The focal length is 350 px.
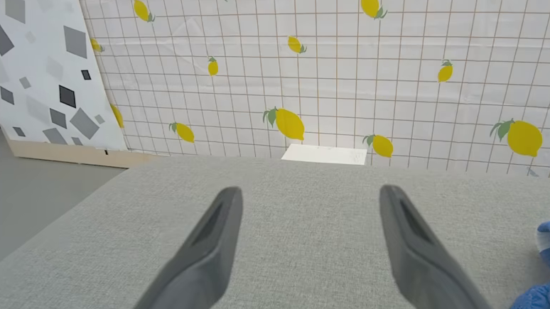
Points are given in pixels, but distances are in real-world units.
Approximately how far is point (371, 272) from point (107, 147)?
1.184 meters

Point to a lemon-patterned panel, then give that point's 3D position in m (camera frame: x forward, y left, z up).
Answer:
[341,36], at (0.835, -0.156, 0.281)

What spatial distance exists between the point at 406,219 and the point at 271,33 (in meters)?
0.847

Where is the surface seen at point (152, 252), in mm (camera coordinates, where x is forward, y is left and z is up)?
(317, 112, -89)

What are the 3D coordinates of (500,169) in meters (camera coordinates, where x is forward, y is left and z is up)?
(0.851, -0.573, -0.036)

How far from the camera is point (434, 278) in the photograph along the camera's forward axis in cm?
7.9

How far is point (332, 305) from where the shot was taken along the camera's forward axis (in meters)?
0.238

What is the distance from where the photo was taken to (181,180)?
443mm

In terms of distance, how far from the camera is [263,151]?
1.034 metres

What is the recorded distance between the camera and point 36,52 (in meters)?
1.125

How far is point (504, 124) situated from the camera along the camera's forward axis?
2.640ft

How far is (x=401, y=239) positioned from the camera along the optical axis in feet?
0.304

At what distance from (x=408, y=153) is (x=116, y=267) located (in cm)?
78.8

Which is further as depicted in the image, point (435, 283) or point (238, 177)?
point (238, 177)

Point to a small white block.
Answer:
[325,155]

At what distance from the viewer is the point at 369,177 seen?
1.313 ft

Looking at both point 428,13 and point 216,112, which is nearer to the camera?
point 428,13

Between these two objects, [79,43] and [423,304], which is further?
[79,43]

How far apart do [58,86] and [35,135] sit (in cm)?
28.4
